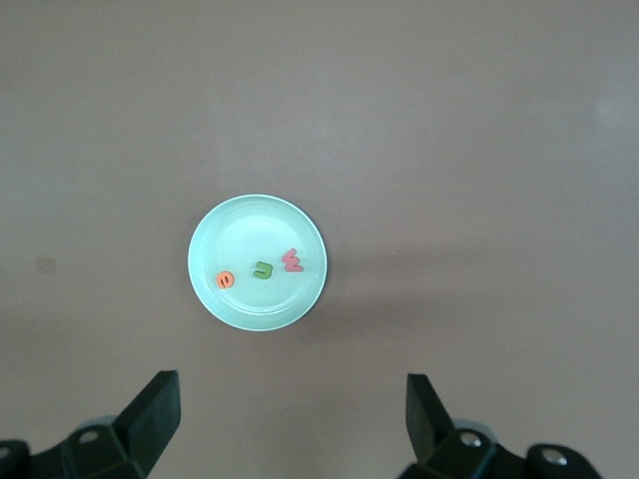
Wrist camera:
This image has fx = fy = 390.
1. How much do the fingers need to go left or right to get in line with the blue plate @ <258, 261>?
left: 7.9 cm
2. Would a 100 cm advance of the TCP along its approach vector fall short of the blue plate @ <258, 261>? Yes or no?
no
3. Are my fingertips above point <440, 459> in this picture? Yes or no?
yes
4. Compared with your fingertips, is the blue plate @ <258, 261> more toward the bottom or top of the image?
top
